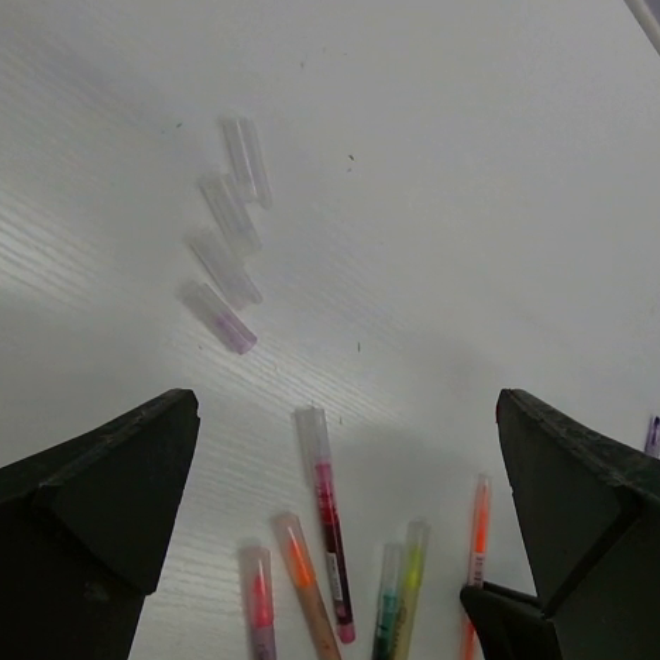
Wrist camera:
<question>What distance lies between the orange pen seen at [484, 485] and the tips of the gripper in mm?</question>
<answer>My estimate: 259 millimeters.</answer>
<question>Tell me whether the jaws would still fall short of the purple pen seen at [653, 436] once pushed 230 millimeters along their axis.</question>
<answer>no</answer>
<question>Robot, is the red pen seen at [309, 419] under 200 millimeters from your finger tips?</question>
<answer>yes</answer>
